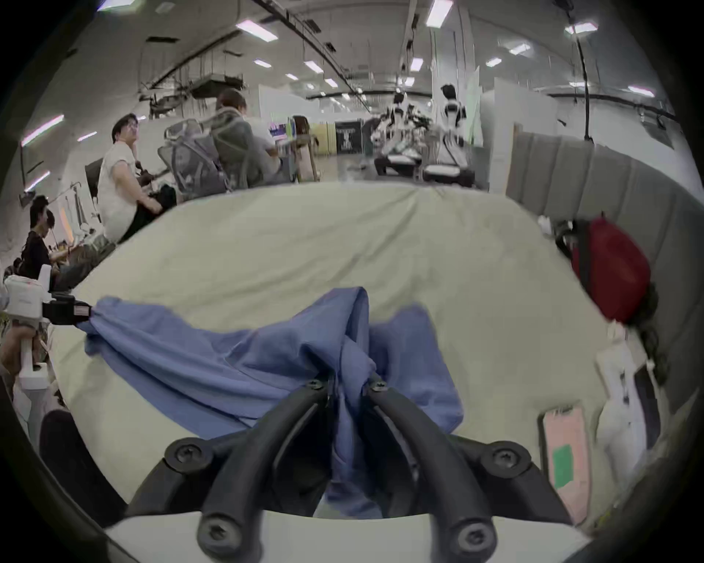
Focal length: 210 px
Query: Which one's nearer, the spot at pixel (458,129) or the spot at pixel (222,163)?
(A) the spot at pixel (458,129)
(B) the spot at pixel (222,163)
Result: (B) the spot at pixel (222,163)
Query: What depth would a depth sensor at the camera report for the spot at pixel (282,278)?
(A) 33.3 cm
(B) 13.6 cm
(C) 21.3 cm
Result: (A) 33.3 cm
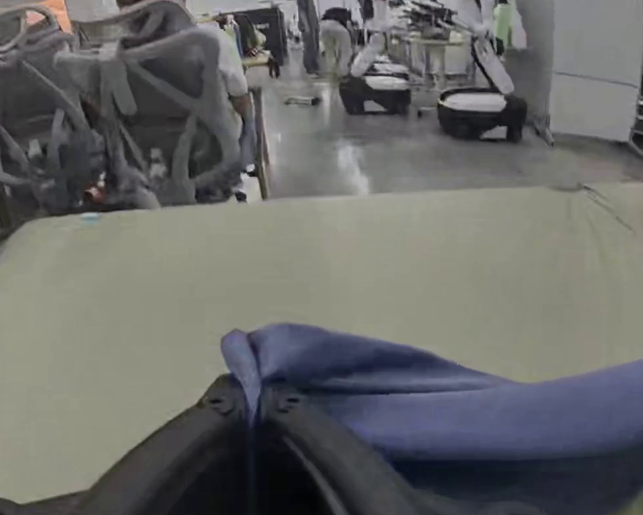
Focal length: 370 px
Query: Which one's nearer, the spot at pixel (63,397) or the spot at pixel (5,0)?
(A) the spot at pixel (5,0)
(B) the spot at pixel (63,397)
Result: (B) the spot at pixel (63,397)
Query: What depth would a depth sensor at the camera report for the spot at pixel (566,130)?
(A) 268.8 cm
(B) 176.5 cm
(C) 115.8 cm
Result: (A) 268.8 cm
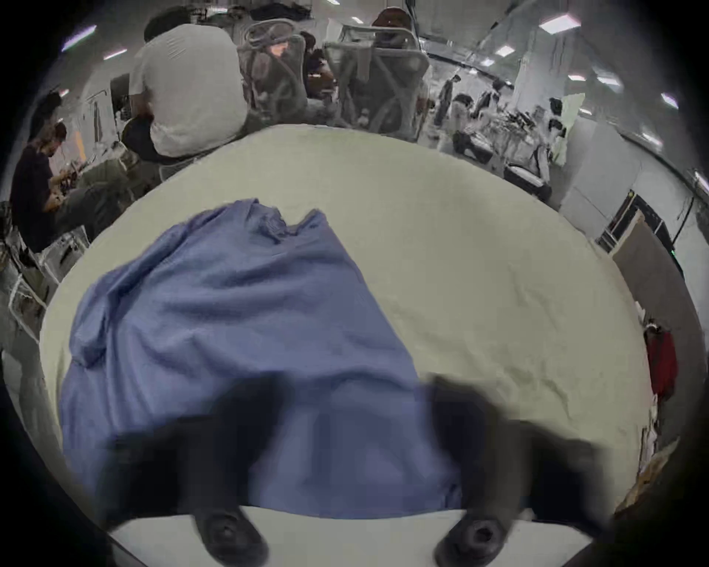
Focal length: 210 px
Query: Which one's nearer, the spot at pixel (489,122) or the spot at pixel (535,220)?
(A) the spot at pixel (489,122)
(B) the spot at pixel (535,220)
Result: (B) the spot at pixel (535,220)
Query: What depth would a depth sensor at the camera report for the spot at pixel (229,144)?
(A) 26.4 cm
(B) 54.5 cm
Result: (B) 54.5 cm
